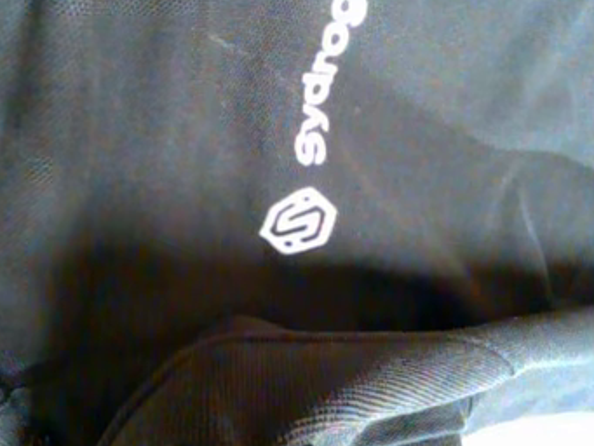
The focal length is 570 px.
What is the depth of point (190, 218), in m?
0.153
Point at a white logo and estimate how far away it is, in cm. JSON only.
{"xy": [300, 225], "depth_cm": 17.2}
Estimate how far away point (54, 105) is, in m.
0.124
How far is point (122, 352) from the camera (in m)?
0.153
